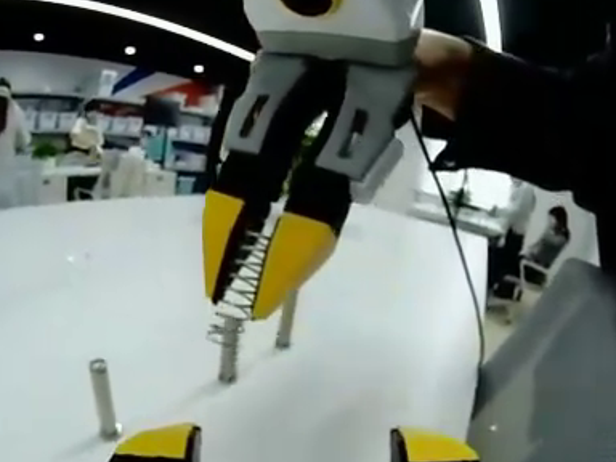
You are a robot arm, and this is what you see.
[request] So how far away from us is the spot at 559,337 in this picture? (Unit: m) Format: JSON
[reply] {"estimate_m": 0.233}
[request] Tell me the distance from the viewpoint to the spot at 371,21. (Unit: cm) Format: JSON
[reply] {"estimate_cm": 12.0}
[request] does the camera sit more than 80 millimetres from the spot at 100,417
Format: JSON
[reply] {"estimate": true}
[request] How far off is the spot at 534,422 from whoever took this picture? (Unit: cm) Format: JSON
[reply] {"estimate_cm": 18.8}
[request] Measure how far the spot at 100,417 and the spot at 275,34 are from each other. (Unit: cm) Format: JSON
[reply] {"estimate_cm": 23.7}
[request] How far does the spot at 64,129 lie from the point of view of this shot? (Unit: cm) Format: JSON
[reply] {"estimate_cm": 376.8}
